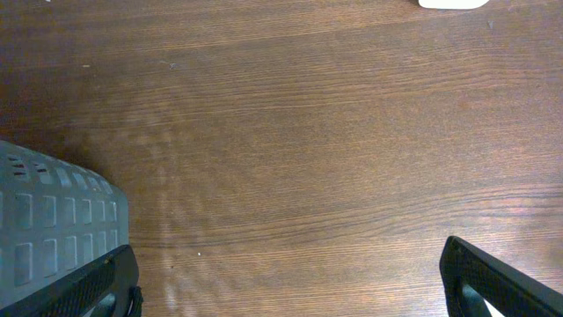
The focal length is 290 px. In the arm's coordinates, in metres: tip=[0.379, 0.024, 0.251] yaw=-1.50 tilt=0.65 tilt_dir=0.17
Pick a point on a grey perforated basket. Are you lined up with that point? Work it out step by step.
Grey perforated basket: at (63, 208)
Where the gripper would land, going straight down: (297, 227)
Error right in the image: about -0.195 m
Error up in the image: about 0.019 m
Image right, in the arm's axes = (cos(yaw), sin(yaw)) = (cos(-1.50), sin(-1.50)) = (0.071, -0.997)
Image up, in the arm's axes = (-sin(yaw), cos(yaw)) = (0.997, 0.071)
Move = error right * image right + error up * image up = -0.195 * (0.071, -0.997) + 0.019 * (0.997, 0.071) = (0.005, 0.196) m
Target = tip + move = (0.379, 0.024) + (0.005, 0.196) = (0.384, 0.220) m
Length of the move = sqrt(0.005^2 + 0.196^2) = 0.196 m
Lined up (within 0.02 m)? 0.196 >= 0.02, so no
